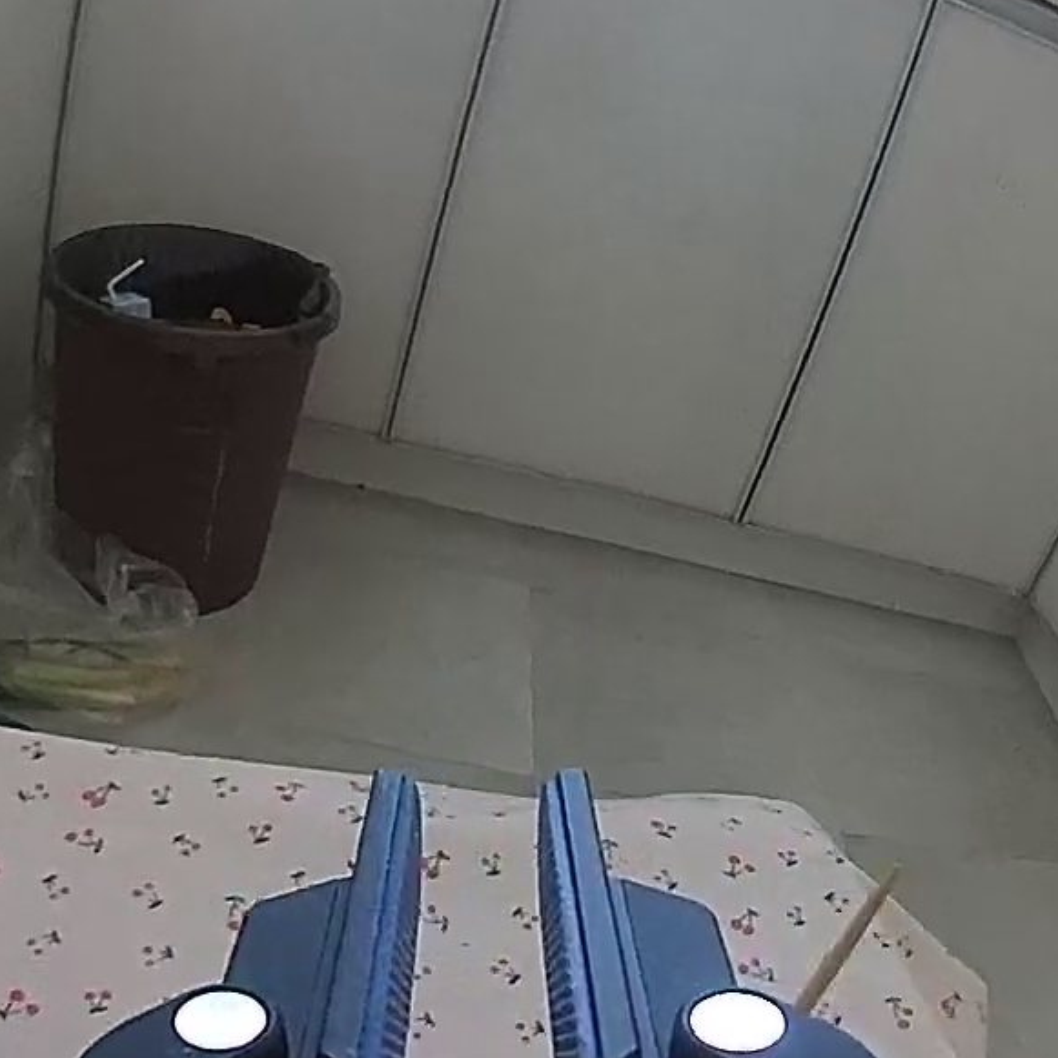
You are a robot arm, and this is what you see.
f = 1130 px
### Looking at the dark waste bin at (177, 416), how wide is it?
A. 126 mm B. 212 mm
B

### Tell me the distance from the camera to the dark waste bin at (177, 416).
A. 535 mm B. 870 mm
B

